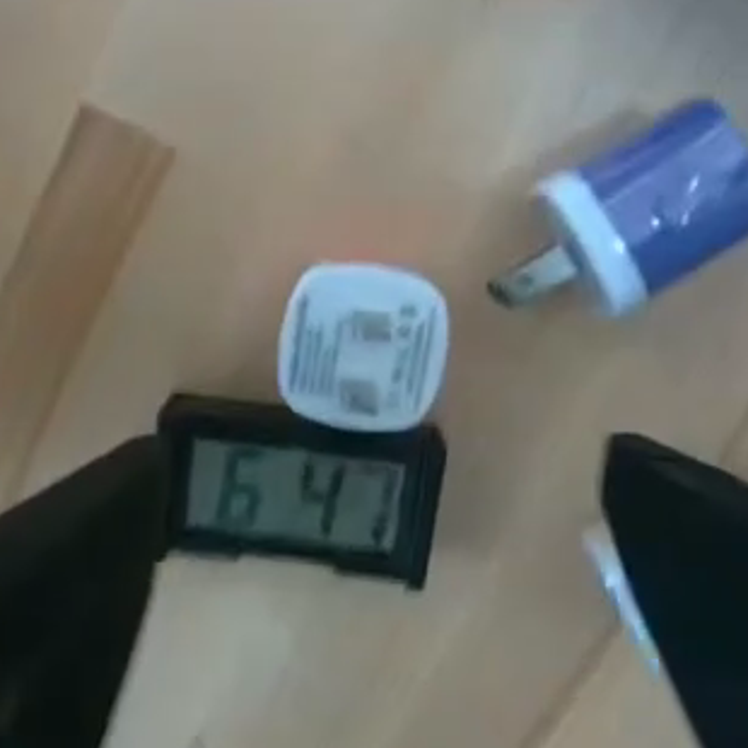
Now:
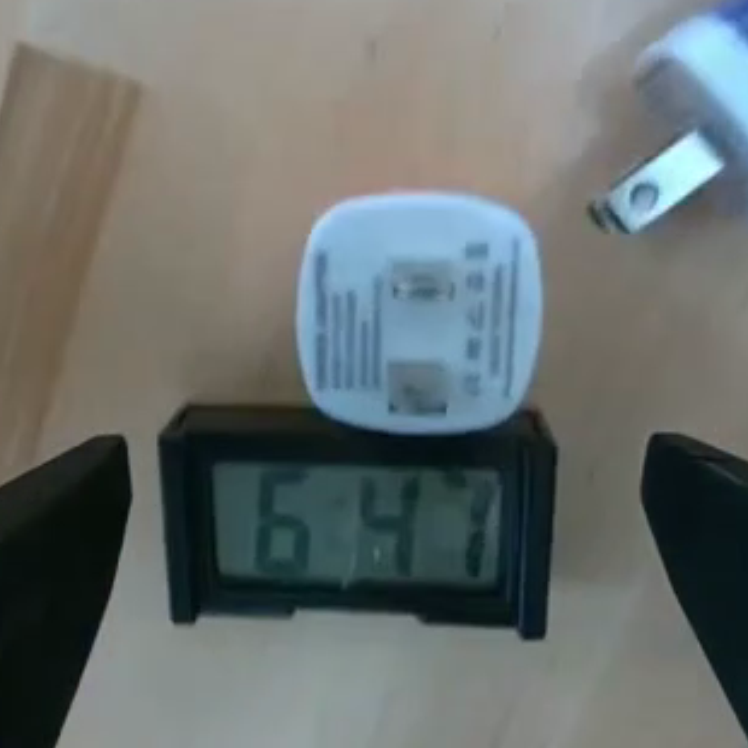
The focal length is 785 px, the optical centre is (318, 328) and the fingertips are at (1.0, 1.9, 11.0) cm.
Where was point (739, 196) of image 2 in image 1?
[586, 293]
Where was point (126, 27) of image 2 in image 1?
[169, 104]
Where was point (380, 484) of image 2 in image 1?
[317, 467]
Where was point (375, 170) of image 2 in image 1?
[340, 234]
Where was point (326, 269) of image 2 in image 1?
[306, 310]
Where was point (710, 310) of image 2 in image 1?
[563, 366]
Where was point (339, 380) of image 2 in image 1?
[304, 386]
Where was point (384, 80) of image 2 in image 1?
[354, 172]
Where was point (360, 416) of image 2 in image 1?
[315, 413]
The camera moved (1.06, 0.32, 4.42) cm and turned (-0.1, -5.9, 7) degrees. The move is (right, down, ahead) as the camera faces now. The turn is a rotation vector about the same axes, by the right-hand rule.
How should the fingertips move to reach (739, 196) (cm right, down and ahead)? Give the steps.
Match in image 1: (586, 293)
Lens distortion: small
Without the rotation = (586, 293) rotated by (0.1, 5.9, -7) degrees = (673, 251)
Shift in x = 673 - 739 = -66 px
Pixels from centre = 673 - 318 = 355 px
Depth = (focal length · move right - pixels from centre · move ahead) / shift = (785 · 1.06 - 355 · 4.42) / (-66) = (832.1 - 1569.1) / (-66) = -737 / (-66) = 11.2 cm
Right of the camera = (x - centre x) · depth / focal length = (739 - 318) · 11.2 / 785 = 6.0 cm
Down from the camera = (y - centre y) · depth / focal length = (196 - 328) · 11.2 / 785 = -1.9 cm
From the fingertips = (right, down, depth) - fingertips = (6.0, -1.9, 11.2) - (1.0, 1.9, 11.0) = (5.0, -3.8, 0.2) cm
Between the fingers? no
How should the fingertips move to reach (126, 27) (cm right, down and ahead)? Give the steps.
Match in image 1: (169, 104)
Lens distortion: small
Without the rotation = (169, 104) rotated by (0.1, 5.9, -7) degrees = (225, 121)
Shift in x = 225 - 126 = 99 px
Pixels from centre = 225 - 318 = -93 px
Depth = (focal length · move right - pixels from centre · move ahead) / shift = (785 · 1.06 - (-93) · 4.42) / 99 = (832.1 - (-411.06)) / 99 = 1243.16 / 99 = 12.6 cm
Right of the camera = (x - centre x) · depth / focal length = (126 - 318) · 12.6 / 785 = -3.1 cm
Down from the camera = (y - centre y) · depth / focal length = (27 - 328) · 12.6 / 785 = -4.8 cm
From the fingertips = (right, down, depth) - fingertips = (-3.1, -4.8, 12.6) - (1.0, 1.9, 11.0) = (-4.1, -6.7, 1.6) cm
Between the fingers? no
